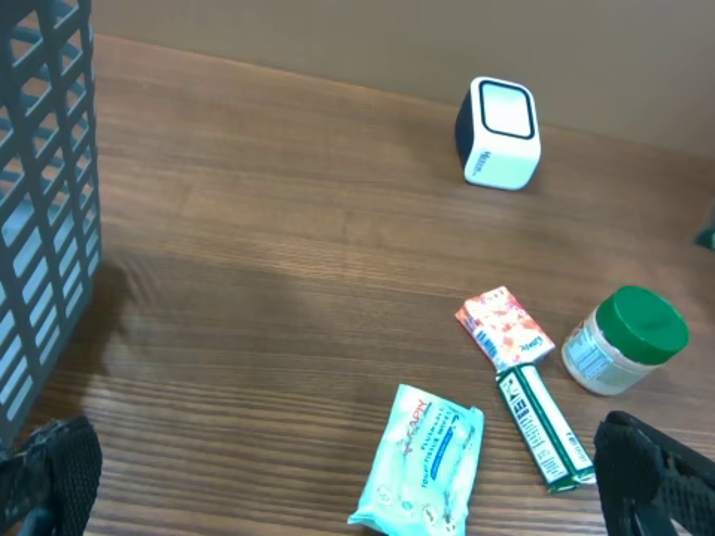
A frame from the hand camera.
**What does the jar measure across? Tell me briefly.**
Width-wise, the jar comes in at 6.4 cm.

**will need to grip the green packet at x=565, y=466, how wide is it
Tell me briefly.**
The true width of the green packet at x=565, y=466 is 3.3 cm.

**depth of the bag at x=413, y=503
Tell me briefly.**
Seen from the camera, the bag at x=413, y=503 lies at a depth of 30.7 cm.

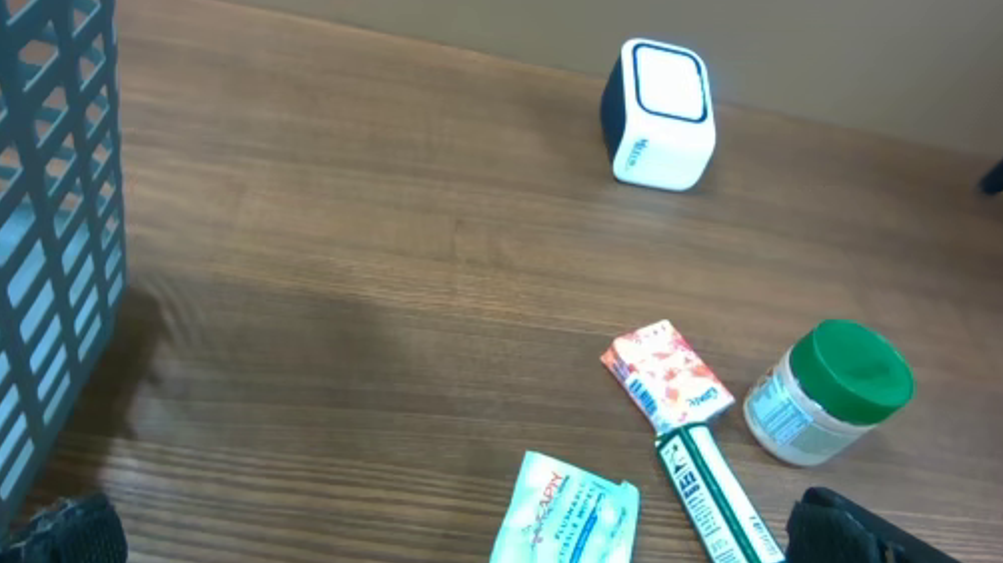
**depth of the green packet
Tell me briefly.**
Seen from the camera, the green packet lies at a depth of 35.6 cm.

